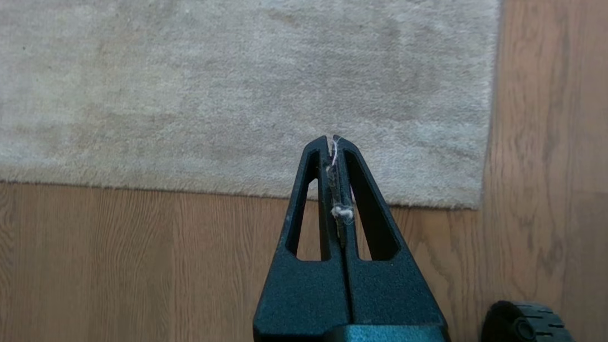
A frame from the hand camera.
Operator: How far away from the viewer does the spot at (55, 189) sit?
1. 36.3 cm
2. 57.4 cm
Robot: 2
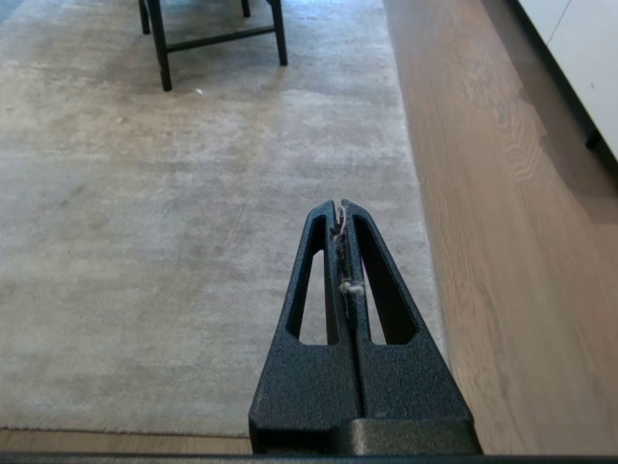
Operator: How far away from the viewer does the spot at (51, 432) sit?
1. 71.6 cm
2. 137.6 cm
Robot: 1
